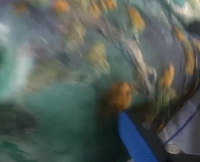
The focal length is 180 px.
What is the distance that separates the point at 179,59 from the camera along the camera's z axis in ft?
0.497

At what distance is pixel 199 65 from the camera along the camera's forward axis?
16.2 centimetres

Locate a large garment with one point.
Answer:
(19, 47)

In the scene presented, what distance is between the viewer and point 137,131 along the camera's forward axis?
0.098 m

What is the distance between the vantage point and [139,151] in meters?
0.093
